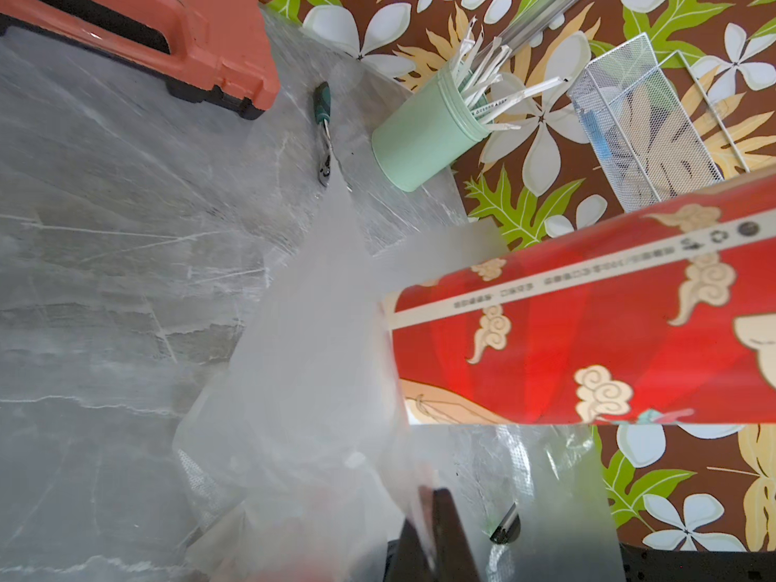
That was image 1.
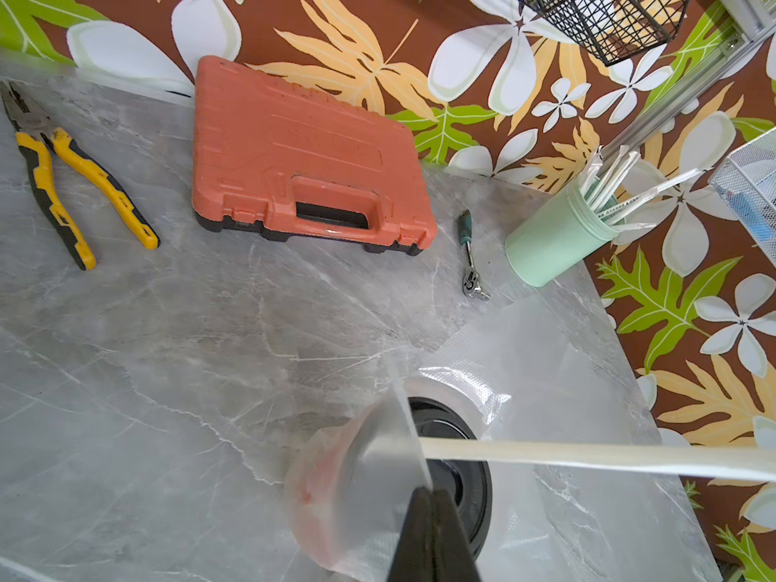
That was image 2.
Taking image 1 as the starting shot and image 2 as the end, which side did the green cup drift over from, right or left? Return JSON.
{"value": "left"}
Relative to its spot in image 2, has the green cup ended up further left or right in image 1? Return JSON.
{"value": "left"}
